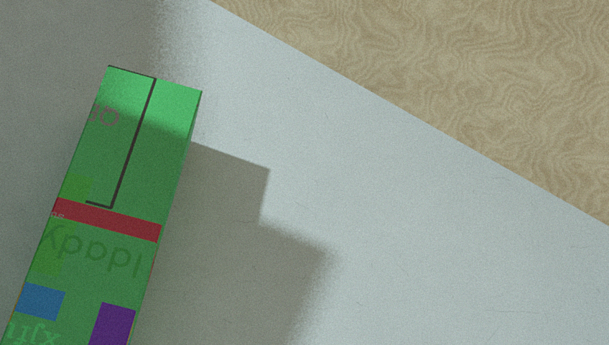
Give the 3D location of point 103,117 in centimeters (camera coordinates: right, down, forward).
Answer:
(-8.7, -2.4, 43.4)

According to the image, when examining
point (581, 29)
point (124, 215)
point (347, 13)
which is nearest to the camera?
point (124, 215)

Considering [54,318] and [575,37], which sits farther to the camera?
[575,37]

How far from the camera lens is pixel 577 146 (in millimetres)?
493

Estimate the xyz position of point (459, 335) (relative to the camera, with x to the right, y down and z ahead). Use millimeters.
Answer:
(70, 74, 458)

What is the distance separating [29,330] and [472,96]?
0.247 meters

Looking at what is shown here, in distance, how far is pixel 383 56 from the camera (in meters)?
0.513

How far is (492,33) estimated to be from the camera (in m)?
0.471

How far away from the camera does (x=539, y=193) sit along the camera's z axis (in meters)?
0.519

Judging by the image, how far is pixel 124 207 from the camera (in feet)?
1.346

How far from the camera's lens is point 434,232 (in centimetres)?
48.9

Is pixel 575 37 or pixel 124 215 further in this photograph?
pixel 575 37

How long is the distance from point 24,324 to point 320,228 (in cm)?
15.4

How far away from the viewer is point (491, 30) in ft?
1.543

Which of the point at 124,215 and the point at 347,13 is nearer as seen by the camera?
the point at 124,215

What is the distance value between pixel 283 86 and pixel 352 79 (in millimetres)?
39

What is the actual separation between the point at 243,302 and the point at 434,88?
15.3cm

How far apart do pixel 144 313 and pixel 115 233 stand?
44 mm

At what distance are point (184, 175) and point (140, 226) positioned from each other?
70 millimetres

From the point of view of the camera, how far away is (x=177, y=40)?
52.2 cm

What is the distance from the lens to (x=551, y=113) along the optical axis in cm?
48.6

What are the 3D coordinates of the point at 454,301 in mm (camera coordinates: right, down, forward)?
(70, 60, 468)

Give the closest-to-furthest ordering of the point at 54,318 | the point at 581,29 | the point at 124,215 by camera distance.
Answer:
1. the point at 54,318
2. the point at 124,215
3. the point at 581,29
